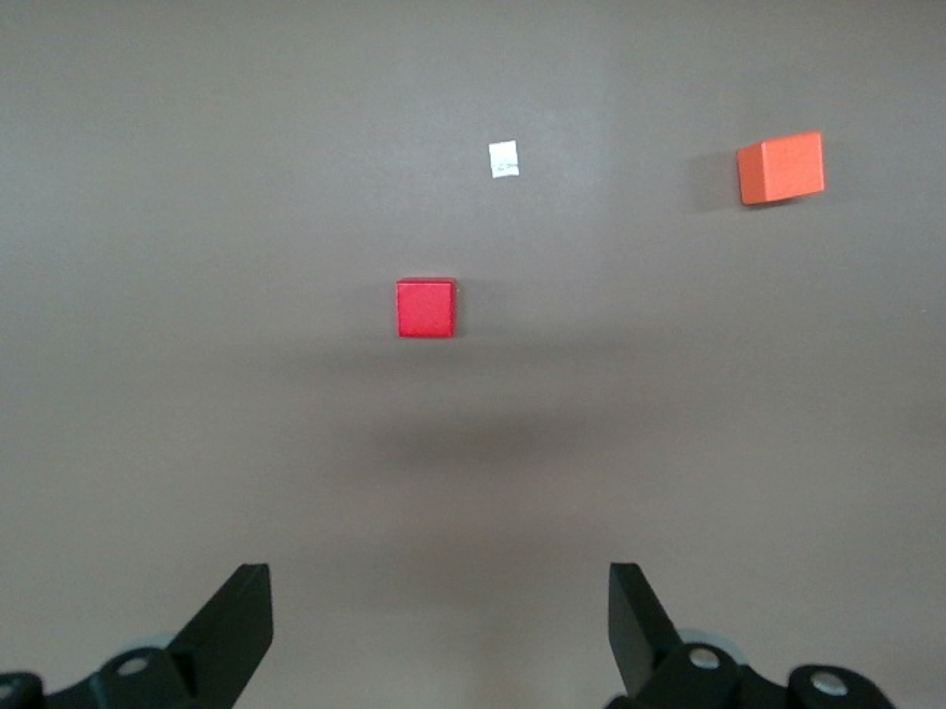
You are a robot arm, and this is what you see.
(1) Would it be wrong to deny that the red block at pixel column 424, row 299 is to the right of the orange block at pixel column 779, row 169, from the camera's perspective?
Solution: no
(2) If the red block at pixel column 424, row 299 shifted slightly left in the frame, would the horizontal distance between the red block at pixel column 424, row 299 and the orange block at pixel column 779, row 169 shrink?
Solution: no
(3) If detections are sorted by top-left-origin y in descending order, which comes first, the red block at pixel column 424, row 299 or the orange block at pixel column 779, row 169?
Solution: the red block
